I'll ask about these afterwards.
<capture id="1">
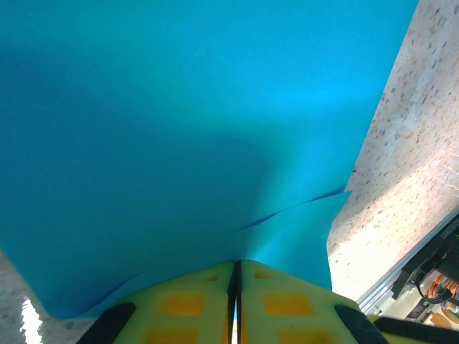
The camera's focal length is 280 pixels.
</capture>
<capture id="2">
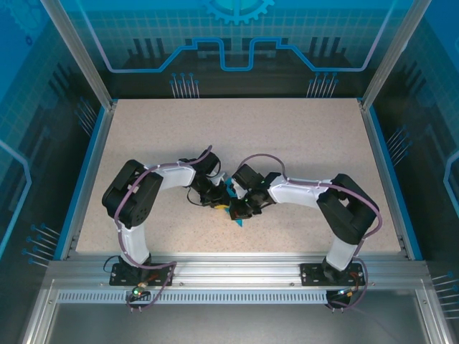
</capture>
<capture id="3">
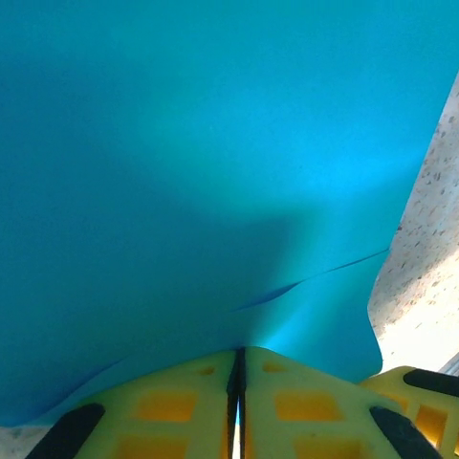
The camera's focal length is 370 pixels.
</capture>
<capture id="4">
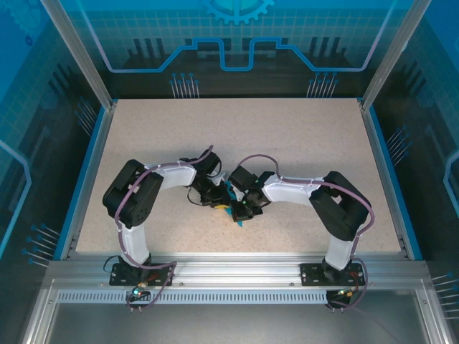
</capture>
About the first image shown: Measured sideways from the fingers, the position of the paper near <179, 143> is 1.1 cm to the left.
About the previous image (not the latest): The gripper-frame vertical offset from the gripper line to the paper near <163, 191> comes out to 5.2 cm up.
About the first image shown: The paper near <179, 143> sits 5.6 cm from the camera.
